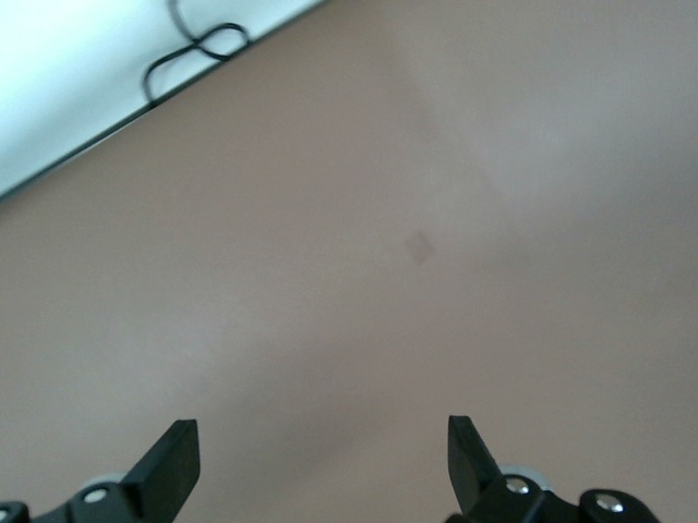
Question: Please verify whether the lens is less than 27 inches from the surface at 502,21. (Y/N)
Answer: Y

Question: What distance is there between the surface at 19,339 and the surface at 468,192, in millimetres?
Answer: 532

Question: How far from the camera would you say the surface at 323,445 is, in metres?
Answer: 0.462

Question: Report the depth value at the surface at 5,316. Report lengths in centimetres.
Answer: 48.1

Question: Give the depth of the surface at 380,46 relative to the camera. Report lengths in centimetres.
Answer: 44.9

